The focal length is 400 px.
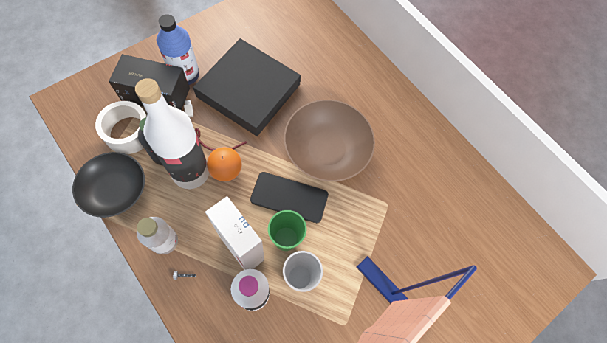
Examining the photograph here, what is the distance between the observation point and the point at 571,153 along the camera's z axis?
182.6 cm

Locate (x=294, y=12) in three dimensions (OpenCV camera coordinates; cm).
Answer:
(-2.3, -39.4, 98.2)

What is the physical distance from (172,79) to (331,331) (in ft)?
1.89

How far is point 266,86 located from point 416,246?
454mm

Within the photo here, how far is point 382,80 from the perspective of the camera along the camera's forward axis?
3.032 feet

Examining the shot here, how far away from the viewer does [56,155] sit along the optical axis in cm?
165.3

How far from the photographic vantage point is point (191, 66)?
840 mm

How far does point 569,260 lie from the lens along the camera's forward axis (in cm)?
79.3

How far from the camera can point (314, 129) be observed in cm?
85.7

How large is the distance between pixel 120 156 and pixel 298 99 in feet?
1.28

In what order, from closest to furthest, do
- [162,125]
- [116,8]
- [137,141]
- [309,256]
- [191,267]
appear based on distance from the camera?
[162,125] < [309,256] < [191,267] < [137,141] < [116,8]

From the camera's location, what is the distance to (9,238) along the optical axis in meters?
1.51

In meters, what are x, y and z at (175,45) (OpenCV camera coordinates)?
(-0.250, -0.246, 0.770)

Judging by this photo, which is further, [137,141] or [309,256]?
[137,141]

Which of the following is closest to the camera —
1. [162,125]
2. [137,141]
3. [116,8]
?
[162,125]

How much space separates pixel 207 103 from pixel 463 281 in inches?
25.22

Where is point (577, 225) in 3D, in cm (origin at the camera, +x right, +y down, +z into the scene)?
(52.3, 10.3, 75.8)

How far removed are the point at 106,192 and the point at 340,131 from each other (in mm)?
492

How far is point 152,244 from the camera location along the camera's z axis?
0.67 meters

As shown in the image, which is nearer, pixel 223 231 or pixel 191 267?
pixel 223 231

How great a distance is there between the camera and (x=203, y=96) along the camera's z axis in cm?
84.3

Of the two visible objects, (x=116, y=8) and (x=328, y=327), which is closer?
(x=328, y=327)

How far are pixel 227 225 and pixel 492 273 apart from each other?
0.53 metres
